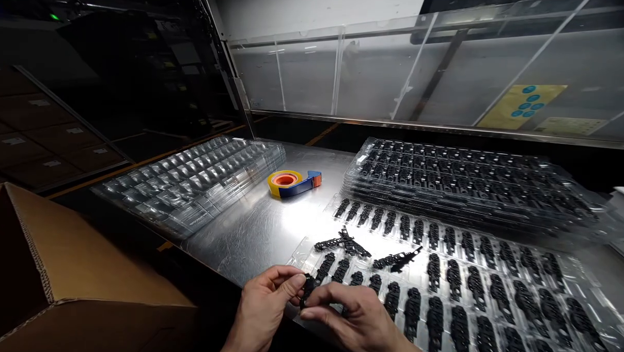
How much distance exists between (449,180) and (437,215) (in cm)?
11.8

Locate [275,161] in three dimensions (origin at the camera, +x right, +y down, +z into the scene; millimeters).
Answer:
(-138, -75, 612)

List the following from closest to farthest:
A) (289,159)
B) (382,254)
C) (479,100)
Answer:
(382,254)
(479,100)
(289,159)

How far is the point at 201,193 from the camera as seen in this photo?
0.386 meters

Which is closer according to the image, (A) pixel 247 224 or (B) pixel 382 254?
(B) pixel 382 254

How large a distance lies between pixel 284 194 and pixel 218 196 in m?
0.179

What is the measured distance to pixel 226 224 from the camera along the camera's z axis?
41.2cm

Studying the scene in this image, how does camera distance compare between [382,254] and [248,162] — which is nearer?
[382,254]

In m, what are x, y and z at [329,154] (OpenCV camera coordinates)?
(0.075, -0.122, 0.722)

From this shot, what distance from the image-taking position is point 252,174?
1.691 ft

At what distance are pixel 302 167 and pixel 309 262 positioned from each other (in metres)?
0.432

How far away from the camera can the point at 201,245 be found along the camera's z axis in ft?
1.182

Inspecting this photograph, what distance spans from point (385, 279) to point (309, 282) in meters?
0.159

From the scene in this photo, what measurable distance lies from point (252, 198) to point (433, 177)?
0.527 meters

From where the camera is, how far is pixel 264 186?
580 mm

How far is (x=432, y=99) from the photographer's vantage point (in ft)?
1.683

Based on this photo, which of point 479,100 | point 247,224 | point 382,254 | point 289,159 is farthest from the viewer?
point 289,159

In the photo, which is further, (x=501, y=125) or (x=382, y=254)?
(x=501, y=125)

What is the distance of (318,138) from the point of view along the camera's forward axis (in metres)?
2.387

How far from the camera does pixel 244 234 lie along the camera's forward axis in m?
0.386

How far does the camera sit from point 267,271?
0.230 metres

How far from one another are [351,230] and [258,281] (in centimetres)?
25.6

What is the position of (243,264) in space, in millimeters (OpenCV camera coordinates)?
(-144, 248, 325)
